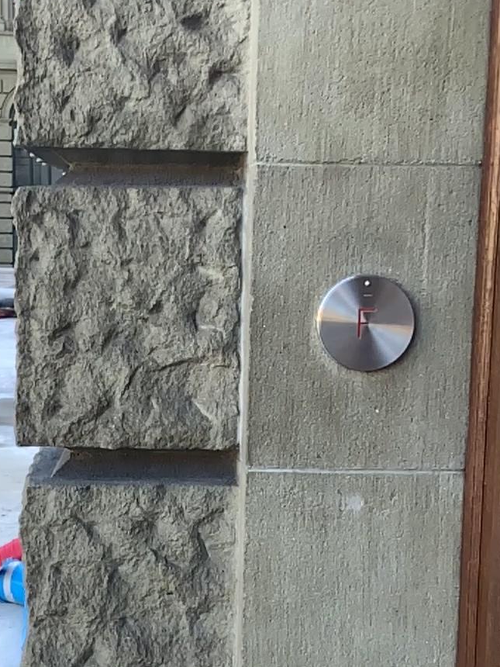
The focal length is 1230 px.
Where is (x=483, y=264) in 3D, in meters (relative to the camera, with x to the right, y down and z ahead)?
(0.38, -0.11, 2.05)

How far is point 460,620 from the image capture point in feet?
6.90

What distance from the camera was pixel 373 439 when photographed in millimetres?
2075

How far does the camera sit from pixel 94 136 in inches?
81.1

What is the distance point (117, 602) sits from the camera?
214 centimetres

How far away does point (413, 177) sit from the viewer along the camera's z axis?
2.05 m

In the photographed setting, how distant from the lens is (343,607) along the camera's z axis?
209 cm

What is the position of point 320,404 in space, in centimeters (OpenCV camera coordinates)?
(12, 12, 206)

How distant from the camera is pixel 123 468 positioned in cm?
216

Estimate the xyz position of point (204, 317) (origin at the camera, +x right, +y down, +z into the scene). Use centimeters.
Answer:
(-8, -3, 210)

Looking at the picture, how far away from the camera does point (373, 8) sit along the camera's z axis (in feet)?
6.61

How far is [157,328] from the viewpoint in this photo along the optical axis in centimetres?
209
